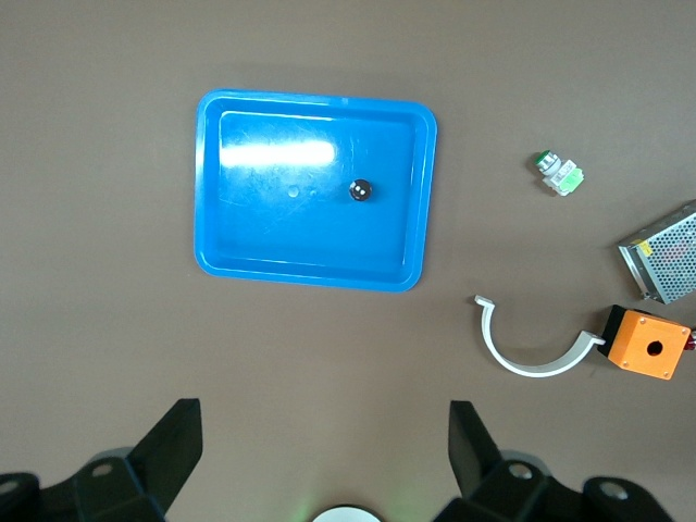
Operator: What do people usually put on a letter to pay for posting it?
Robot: A postage stamp
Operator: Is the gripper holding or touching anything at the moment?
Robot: No, the gripper's black fingers are open and not holding anything.
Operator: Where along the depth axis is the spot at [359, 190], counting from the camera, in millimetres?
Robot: 577
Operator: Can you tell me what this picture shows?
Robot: A robot gripper's view of a plain greyish-brown surface with a shallow blue tray holding a small round black object, alongside a white curved piece, an orange and black box, a perforated metal case and a small green and white part.
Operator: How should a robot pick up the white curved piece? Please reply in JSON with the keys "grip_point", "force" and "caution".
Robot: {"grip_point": "the middle of the curved band", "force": "gentle", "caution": "avoid bending it or knocking the orange and black box beside one end"}
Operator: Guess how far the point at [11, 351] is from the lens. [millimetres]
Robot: 695
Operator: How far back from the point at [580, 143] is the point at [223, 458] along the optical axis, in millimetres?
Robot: 120
